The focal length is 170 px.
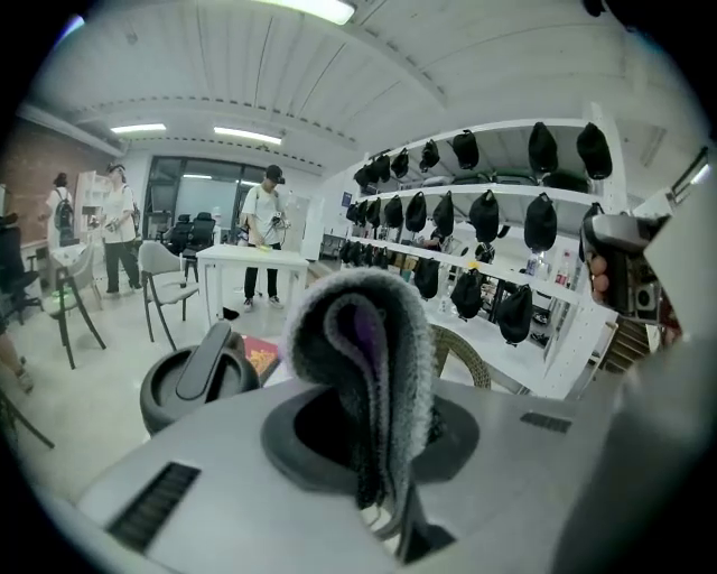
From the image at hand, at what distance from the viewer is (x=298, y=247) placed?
169.42 inches

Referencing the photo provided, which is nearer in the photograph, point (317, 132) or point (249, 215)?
point (249, 215)

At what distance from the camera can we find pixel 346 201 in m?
4.921

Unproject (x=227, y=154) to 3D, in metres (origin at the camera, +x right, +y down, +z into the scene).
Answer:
(-3.367, -3.286, 2.912)

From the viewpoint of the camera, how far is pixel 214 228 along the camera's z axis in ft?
9.969

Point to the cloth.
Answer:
(365, 349)

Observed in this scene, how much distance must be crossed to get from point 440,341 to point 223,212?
5.207 meters

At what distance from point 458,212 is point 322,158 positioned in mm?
3940

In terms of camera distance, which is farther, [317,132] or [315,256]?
[315,256]

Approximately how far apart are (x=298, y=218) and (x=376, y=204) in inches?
133.32

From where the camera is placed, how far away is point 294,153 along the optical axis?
341.1 cm

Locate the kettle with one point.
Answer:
(193, 380)

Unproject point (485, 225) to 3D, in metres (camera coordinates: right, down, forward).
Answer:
(0.600, -0.286, 0.687)

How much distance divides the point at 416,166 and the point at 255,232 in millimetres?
1794

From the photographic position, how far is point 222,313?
1469 millimetres

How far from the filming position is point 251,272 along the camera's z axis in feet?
5.974

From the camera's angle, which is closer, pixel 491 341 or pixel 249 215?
pixel 491 341

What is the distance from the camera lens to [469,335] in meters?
0.861

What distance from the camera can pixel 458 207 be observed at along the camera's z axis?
1163 millimetres
